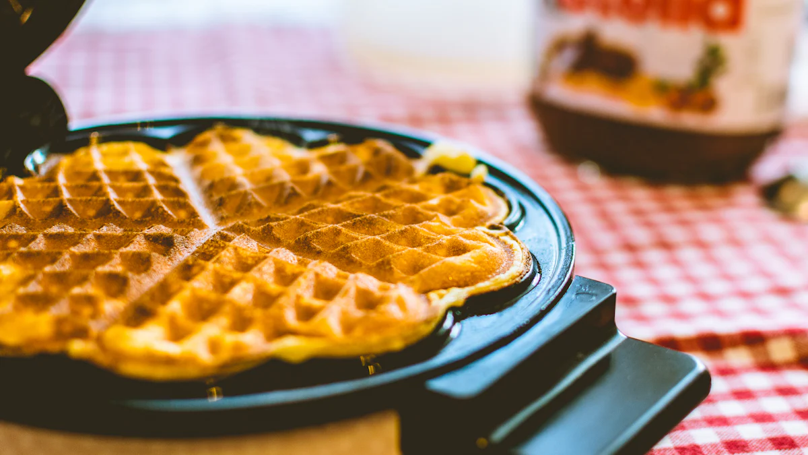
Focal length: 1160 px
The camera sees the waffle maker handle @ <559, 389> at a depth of 33cm.
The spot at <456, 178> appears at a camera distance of 43cm.
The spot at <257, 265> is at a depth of 36cm.
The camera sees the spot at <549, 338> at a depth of 33cm.
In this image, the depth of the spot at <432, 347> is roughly 33cm.
